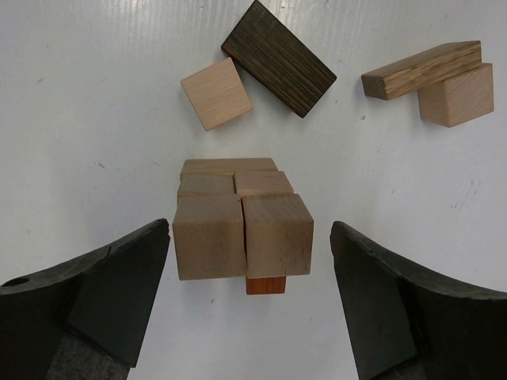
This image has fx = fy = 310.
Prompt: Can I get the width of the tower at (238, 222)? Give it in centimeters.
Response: The span of the tower at (238, 222) from edge to edge is 6.0 cm.

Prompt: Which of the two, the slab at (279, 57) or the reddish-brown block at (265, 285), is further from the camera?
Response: Of the slab at (279, 57) and the reddish-brown block at (265, 285), the more remote from the camera is the reddish-brown block.

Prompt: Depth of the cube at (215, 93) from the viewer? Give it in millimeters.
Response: Seen from the camera, the cube at (215, 93) lies at a depth of 168 mm.

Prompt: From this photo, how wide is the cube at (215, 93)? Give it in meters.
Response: The physical width of the cube at (215, 93) comes out to 0.029 m.

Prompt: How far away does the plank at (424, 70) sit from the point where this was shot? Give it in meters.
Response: Along the camera's viewing axis, the plank at (424, 70) is 0.177 m out.

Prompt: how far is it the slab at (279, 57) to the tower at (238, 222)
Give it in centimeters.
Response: The estimated distance from the tower at (238, 222) to the slab at (279, 57) is 9.3 cm.

